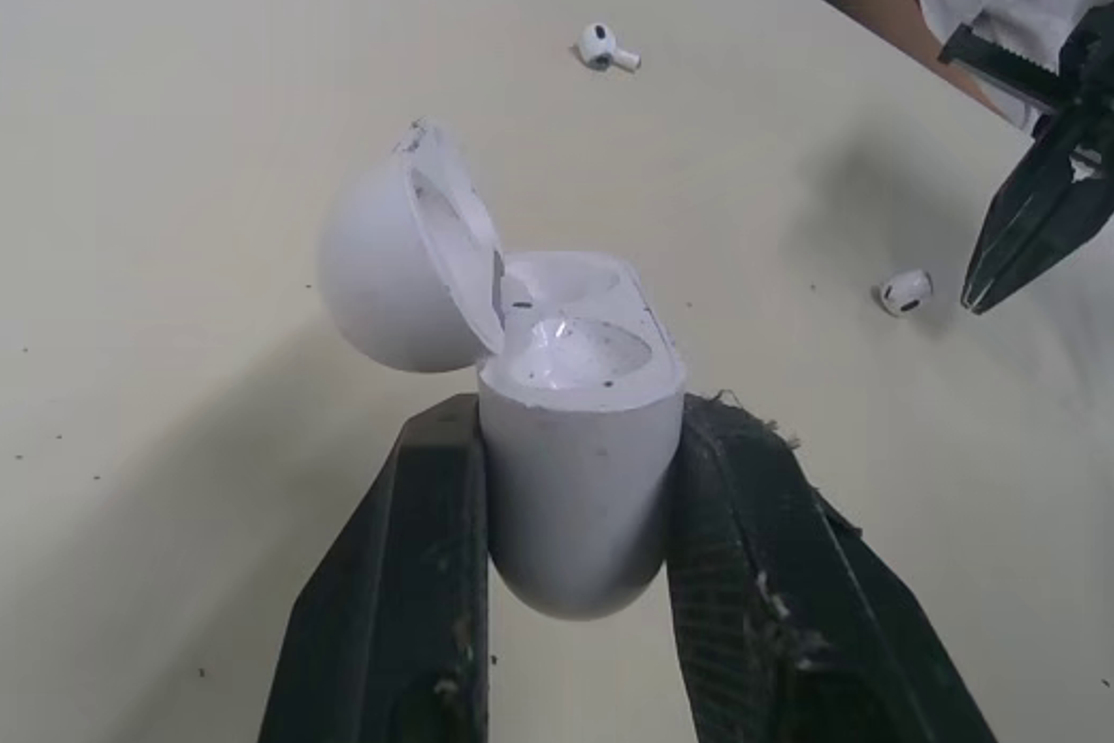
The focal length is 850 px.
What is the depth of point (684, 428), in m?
0.082
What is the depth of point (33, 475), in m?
0.135
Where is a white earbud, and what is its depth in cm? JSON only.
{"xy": [597, 45], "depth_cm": 31.8}
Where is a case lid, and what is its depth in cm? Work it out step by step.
Pixel: (412, 267)
Endpoints: (366, 173), (456, 366)
Apparent span = √((456 - 366)² + (366 - 173)²) = 213 px
Real span ≈ 2.1 cm
Distance = focal length · real span / apparent span = 850 · 2.1 / 213 = 8.4 cm
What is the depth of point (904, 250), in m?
0.333
